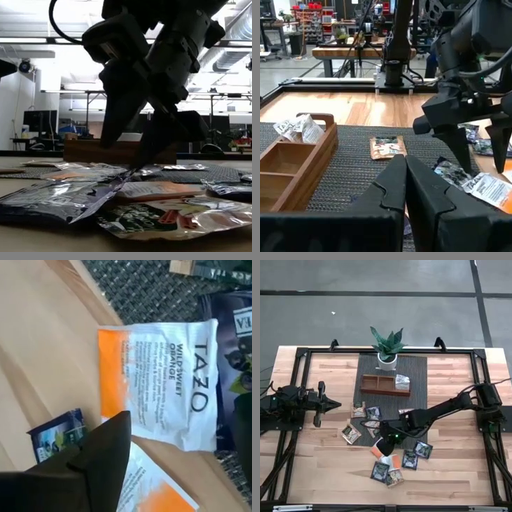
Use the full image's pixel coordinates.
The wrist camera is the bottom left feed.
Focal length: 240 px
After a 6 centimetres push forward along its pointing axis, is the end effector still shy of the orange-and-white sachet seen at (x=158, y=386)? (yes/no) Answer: No
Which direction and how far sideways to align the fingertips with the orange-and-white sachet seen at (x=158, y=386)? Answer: Probably 1.2 centimetres to the left.
